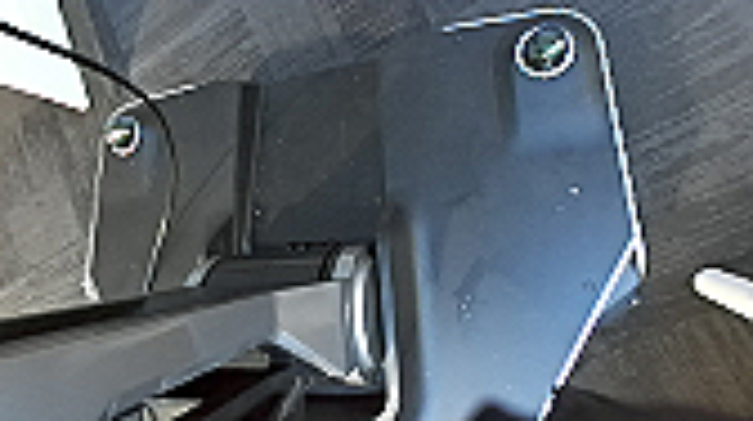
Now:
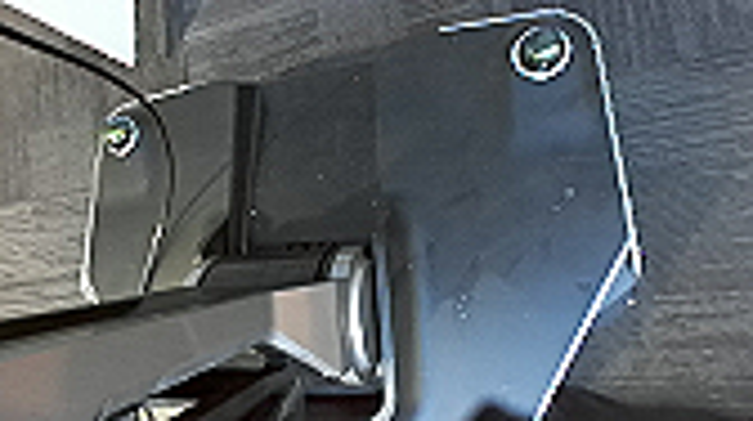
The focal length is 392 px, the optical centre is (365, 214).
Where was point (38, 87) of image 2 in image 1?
[5, 168]
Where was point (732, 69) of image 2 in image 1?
out of view
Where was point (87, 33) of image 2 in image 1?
[36, 83]
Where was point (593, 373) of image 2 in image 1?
hidden
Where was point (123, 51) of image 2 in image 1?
[74, 96]
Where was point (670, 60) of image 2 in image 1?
out of view
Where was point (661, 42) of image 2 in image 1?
out of view
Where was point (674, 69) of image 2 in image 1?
out of view
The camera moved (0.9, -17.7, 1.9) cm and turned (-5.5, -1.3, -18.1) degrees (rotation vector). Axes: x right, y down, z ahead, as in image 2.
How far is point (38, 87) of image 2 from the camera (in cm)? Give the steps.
Match in image 1: (5, 168)
Lens distortion: small
With the camera's turn undone = (5, 168) rotated by (5.5, 1.3, 18.1) degrees = (49, 21)
Parallax in y = 21 - 87 = -66 px
Pixels from centre = 21 - 214 = -193 px
Depth = (focal length * move down - pixels from centre * move ahead) / parallax = (392 * (-17.7) - (-193) * 1.9) / (-66) = (-6938.4 - (-366.7)) / (-66) = -6571.7 / (-66) = 99.6 cm
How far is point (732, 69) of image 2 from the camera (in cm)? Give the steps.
Match in image 1: out of view, so can't triangulate
Estimated depth ~ 57.8 cm
